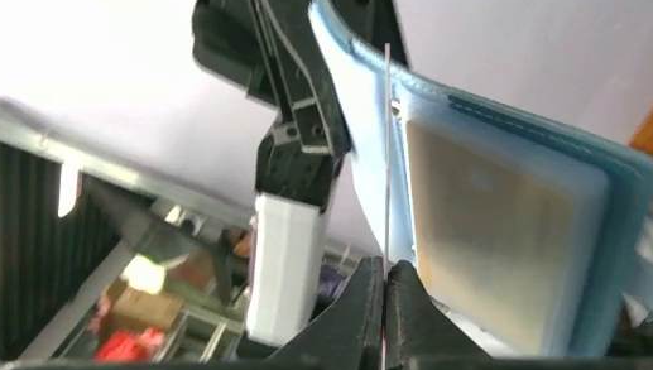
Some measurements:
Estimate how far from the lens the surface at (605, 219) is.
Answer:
0.4 ft.
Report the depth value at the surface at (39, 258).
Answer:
13.1 ft.
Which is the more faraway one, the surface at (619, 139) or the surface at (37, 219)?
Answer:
The surface at (37, 219).
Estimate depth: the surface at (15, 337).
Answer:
13.2 ft.
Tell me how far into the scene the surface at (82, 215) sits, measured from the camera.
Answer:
14.3 ft.
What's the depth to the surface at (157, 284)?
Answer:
14.7 ft.
